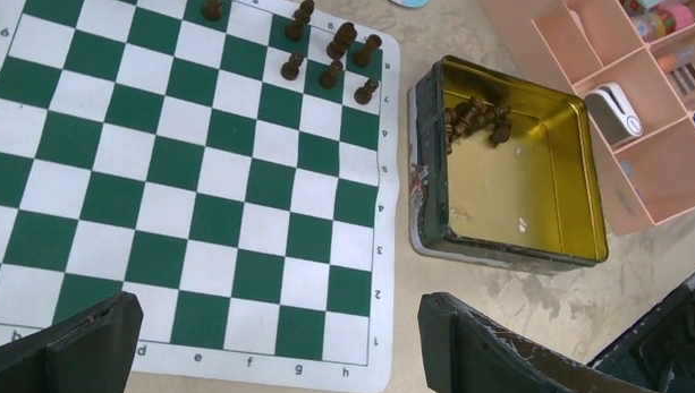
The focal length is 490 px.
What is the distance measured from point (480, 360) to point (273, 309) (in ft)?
0.870

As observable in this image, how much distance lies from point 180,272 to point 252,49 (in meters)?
0.203

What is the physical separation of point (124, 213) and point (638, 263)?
0.516m

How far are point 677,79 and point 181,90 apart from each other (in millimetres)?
631

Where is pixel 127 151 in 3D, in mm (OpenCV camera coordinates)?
(-160, -33, 345)

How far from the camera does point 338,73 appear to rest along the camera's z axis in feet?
1.384

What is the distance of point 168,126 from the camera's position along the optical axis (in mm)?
364

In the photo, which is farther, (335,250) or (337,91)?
(337,91)

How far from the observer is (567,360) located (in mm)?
94

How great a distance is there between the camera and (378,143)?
444mm

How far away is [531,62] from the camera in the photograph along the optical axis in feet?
1.797

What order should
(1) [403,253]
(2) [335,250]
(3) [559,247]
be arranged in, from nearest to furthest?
(2) [335,250]
(1) [403,253]
(3) [559,247]

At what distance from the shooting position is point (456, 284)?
430 millimetres

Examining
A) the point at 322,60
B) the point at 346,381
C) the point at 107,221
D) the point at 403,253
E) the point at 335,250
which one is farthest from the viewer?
the point at 322,60

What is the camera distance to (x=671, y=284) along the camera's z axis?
55.1 centimetres

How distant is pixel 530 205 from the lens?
494mm

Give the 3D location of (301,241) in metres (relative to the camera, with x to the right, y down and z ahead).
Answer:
(-0.037, 0.036, 0.380)

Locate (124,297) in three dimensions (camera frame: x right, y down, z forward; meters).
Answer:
(-0.063, 0.028, 0.131)

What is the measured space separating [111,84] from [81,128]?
1.70 inches

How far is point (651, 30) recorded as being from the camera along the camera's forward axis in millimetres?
601

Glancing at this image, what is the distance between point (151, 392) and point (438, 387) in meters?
0.238

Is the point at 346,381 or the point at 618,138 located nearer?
the point at 346,381

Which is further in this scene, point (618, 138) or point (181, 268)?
point (618, 138)
